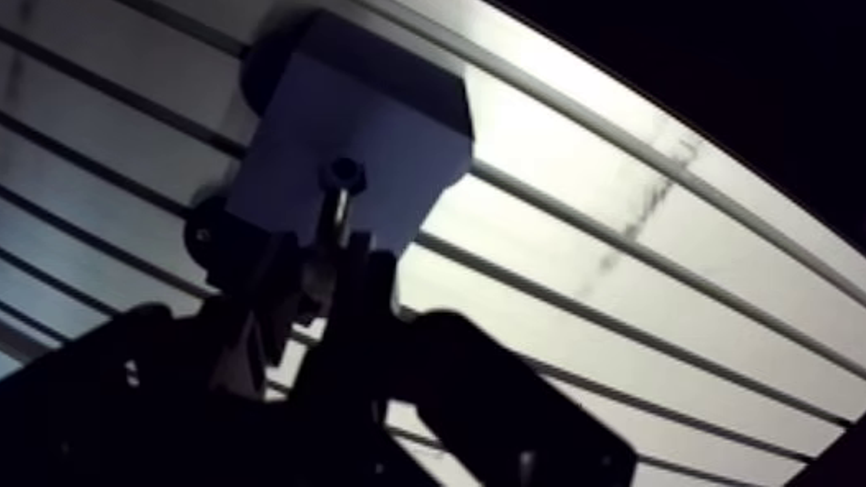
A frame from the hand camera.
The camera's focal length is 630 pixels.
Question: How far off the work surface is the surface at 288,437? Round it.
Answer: 22 centimetres

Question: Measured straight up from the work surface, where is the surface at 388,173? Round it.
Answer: 7 centimetres

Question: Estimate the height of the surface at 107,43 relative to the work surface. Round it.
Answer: 0 centimetres

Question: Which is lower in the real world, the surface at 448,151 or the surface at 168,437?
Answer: The surface at 448,151

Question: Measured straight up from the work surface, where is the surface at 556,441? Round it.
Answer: 22 centimetres

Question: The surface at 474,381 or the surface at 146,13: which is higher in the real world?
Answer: The surface at 474,381

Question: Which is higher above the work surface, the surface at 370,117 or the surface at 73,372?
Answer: The surface at 73,372

